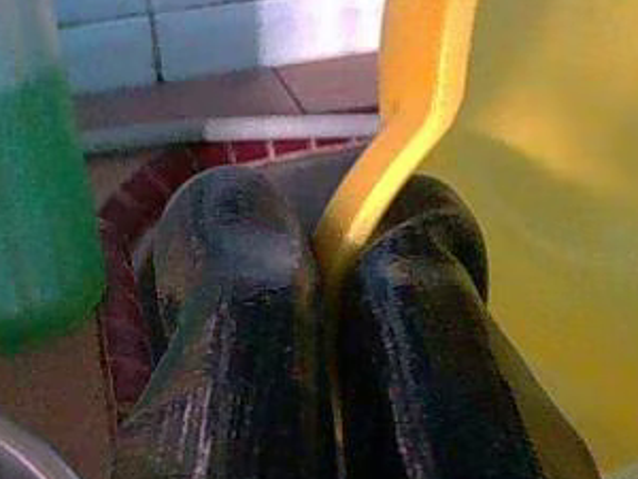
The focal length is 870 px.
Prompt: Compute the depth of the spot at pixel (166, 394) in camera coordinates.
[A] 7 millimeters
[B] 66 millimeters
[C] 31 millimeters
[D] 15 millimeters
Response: [B] 66 millimeters

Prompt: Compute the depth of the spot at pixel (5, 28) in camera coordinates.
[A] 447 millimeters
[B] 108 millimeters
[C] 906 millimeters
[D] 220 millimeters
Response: [D] 220 millimeters

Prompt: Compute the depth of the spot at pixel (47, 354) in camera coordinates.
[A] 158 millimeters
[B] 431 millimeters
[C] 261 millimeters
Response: [C] 261 millimeters

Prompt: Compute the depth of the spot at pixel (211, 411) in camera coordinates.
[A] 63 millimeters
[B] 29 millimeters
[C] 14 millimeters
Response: [A] 63 millimeters

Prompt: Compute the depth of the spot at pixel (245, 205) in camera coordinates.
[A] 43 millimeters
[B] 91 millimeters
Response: [B] 91 millimeters

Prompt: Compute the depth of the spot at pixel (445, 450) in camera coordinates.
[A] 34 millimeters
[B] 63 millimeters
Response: [B] 63 millimeters

